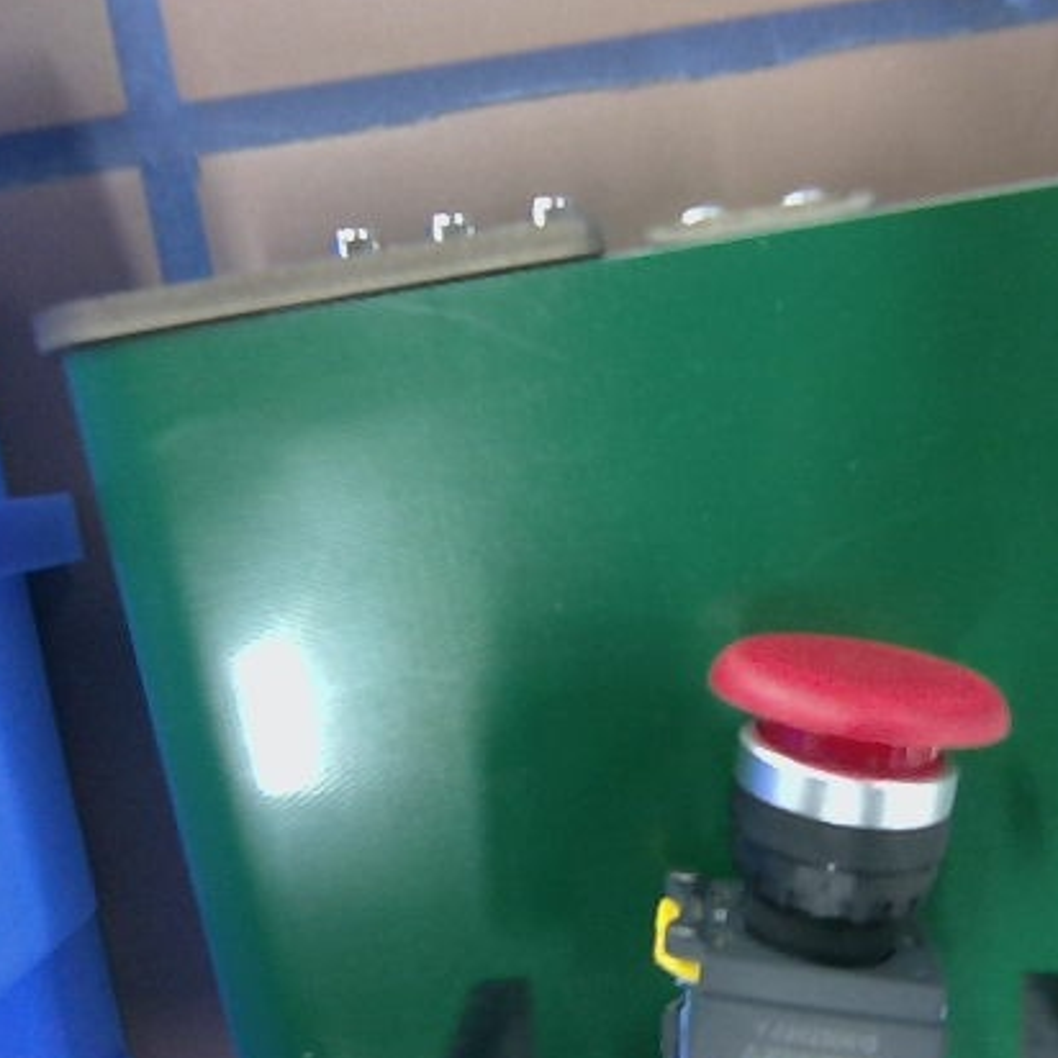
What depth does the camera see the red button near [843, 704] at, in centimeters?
15.5 centimeters
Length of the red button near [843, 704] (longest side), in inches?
1.6 inches
